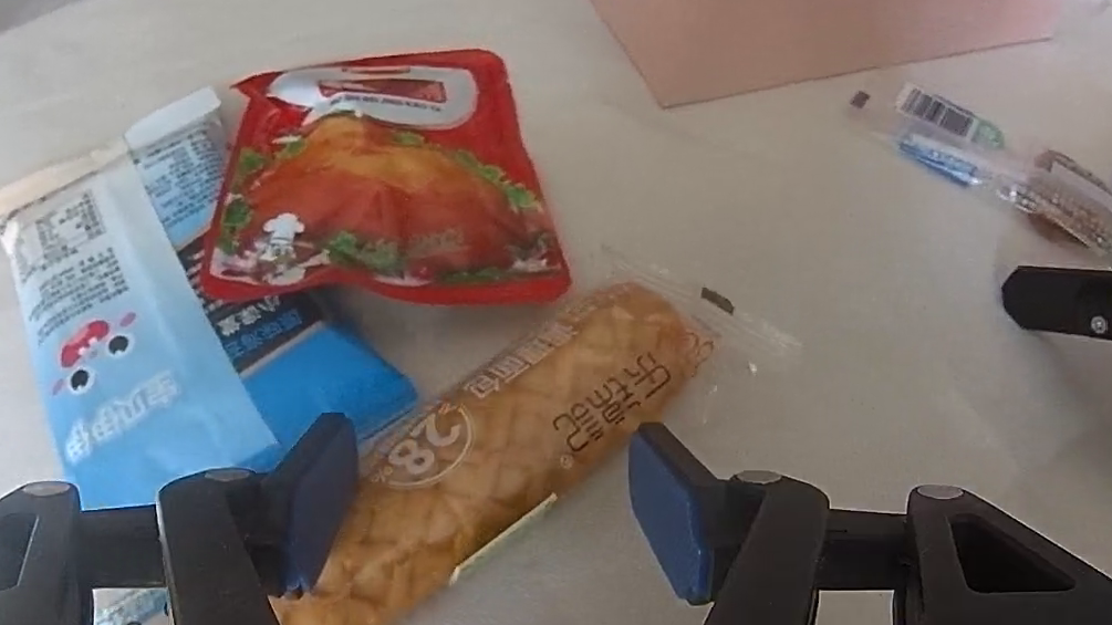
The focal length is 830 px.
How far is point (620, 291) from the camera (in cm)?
19.3
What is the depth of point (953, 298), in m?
0.212
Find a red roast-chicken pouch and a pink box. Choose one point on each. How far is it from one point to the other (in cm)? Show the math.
Red roast-chicken pouch: at (391, 176), depth ≈ 23.1 cm
Pink box: at (741, 7), depth ≈ 24.7 cm
Difference across the image ≈ 12.1 cm
Depth difference = 24.7 − 23.1 = 1.6 cm
Total distance = √(difference across the image² + depth difference²) = √(12.1² + 1.6²) = 12.2 cm
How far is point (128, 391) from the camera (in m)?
0.194
